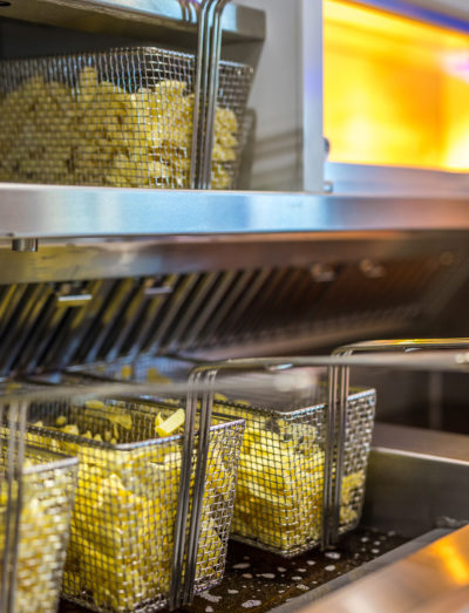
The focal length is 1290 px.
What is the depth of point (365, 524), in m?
1.560
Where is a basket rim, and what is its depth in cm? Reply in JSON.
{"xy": [298, 409], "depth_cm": 139.5}
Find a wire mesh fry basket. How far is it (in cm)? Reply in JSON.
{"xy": [134, 498], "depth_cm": 123.3}
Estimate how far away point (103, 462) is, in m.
1.233
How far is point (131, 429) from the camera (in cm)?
138.2
